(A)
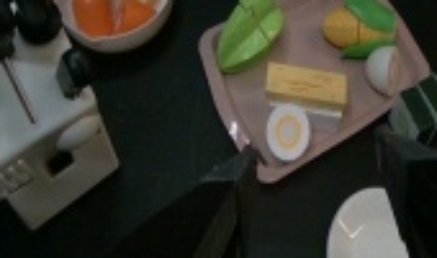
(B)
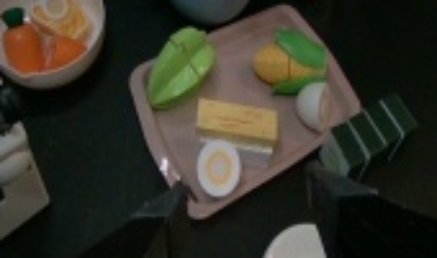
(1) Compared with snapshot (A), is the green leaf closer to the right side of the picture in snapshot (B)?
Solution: no
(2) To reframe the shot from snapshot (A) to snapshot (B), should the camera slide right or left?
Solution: right
